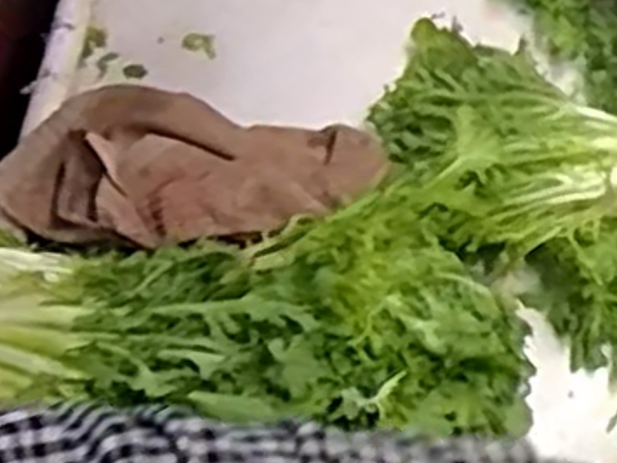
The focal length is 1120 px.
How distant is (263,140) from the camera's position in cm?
80.0

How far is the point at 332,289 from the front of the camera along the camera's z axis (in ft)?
2.148

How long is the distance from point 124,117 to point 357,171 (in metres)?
0.185

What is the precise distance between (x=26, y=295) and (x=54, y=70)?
0.804 feet

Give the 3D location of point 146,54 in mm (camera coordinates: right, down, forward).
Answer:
(-122, -135, 880)

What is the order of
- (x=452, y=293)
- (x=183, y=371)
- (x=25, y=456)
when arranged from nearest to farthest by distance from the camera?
(x=25, y=456) < (x=183, y=371) < (x=452, y=293)

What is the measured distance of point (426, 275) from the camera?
2.140 feet

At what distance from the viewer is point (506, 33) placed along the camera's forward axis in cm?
85.8

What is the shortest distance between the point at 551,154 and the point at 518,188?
0.031 m

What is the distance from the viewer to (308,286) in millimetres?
658

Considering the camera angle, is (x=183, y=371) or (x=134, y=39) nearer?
(x=183, y=371)

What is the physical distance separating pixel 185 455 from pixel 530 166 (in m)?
0.337

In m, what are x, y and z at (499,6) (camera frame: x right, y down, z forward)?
(0.150, -0.177, 0.870)

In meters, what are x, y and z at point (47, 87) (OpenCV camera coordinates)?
(-0.184, -0.102, 0.829)

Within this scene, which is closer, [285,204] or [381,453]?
[381,453]

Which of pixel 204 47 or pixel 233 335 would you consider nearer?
pixel 233 335

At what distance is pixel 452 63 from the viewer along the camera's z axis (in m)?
0.793

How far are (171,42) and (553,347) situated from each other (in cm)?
38.8

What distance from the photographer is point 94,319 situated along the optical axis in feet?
2.004

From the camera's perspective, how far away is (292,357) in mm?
585

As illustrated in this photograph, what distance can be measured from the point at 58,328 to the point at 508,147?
0.939 ft

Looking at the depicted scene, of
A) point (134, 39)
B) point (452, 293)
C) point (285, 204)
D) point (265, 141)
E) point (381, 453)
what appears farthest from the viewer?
point (134, 39)

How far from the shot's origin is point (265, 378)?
0.583 m
